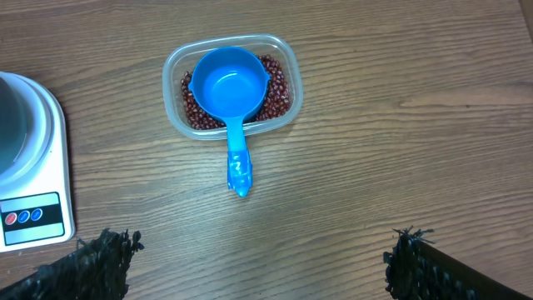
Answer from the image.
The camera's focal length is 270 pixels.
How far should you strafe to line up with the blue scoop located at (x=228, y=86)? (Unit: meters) 0.049 m left to line up with the blue scoop located at (x=228, y=86).
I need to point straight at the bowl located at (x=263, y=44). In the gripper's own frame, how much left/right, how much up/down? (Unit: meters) Aligning the claw with the bowl located at (x=263, y=44) in the end effector's frame takes 0.003 m left and 0.050 m up.
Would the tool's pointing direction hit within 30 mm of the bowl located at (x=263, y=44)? no
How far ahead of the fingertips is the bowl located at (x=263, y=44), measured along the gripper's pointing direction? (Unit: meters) Roughly 0.287 m ahead of the tips.
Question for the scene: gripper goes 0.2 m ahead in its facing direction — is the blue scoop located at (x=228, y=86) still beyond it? yes
